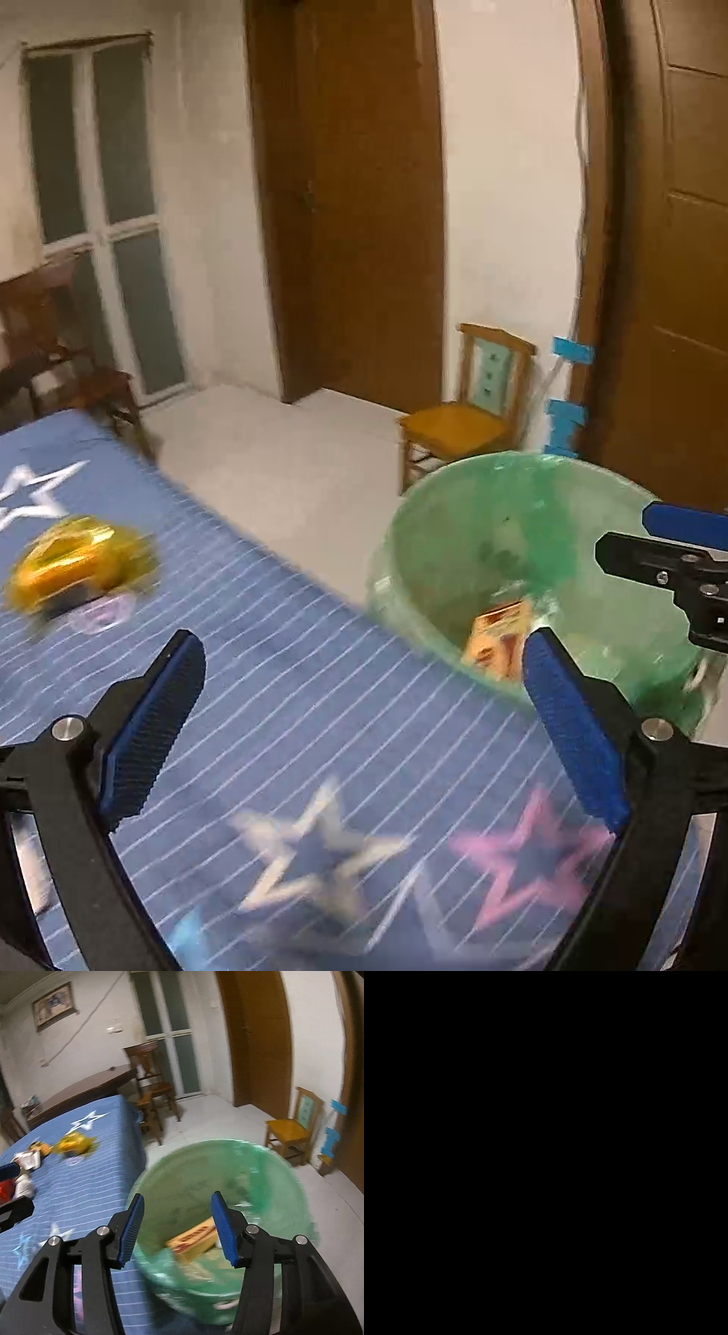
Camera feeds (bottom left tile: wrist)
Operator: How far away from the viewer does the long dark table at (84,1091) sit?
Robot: about 0.959 m
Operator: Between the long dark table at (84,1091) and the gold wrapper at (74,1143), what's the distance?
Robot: about 0.859 m
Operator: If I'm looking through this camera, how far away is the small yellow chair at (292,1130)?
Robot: about 0.969 m
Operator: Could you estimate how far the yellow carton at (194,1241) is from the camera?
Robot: about 0.254 m
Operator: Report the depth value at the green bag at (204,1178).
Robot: about 0.319 m
